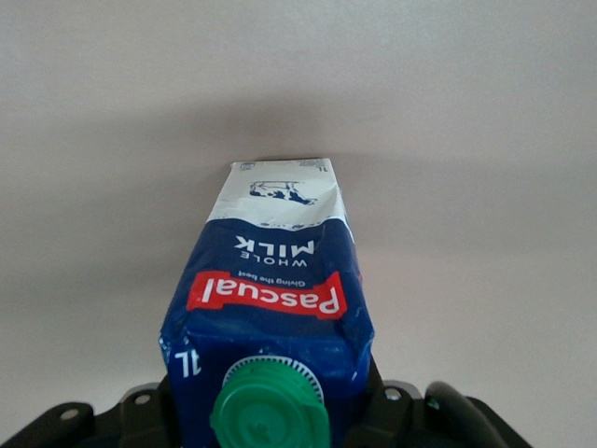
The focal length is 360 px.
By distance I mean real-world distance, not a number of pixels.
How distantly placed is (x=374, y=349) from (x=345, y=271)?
0.877ft

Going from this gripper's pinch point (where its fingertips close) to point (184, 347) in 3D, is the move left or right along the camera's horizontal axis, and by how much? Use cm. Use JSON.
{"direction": "left", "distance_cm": 2.2}

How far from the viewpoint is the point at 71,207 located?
12.18 inches

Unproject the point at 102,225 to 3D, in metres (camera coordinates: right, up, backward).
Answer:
(-0.175, 0.000, -0.316)

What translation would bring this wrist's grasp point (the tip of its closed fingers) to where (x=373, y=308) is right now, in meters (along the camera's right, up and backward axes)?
(0.082, -0.021, -0.189)

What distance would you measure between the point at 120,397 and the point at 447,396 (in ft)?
1.340

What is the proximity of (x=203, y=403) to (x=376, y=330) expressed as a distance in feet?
0.925

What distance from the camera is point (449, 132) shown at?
0.283m

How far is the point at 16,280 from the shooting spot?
1.115 ft

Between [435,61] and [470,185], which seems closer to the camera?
[435,61]

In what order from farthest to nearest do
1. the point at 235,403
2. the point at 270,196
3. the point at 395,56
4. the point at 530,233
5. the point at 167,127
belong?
the point at 530,233
the point at 167,127
the point at 395,56
the point at 270,196
the point at 235,403

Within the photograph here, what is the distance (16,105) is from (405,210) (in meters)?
0.320

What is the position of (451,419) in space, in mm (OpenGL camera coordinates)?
(41, -53, -99)

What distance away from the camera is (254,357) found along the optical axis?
10.3 cm

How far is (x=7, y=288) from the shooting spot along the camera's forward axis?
0.344 m

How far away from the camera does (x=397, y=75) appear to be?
0.873 feet

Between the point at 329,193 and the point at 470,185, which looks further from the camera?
the point at 470,185

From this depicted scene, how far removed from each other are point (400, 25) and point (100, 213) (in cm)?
28.3

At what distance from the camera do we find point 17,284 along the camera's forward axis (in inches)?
13.43

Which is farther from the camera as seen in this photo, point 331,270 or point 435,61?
point 435,61

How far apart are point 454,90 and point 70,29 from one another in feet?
0.926

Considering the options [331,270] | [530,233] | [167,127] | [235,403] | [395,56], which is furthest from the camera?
[530,233]

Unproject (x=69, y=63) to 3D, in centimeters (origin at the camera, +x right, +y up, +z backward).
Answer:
(-17.0, 11.9, -26.2)

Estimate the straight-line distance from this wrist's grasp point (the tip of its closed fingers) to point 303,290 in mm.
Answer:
53

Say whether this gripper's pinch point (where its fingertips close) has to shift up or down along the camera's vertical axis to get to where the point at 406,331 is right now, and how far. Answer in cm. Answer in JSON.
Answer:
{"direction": "down", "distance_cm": 4.8}

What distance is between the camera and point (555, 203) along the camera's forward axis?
0.308 m

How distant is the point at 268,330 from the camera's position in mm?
108
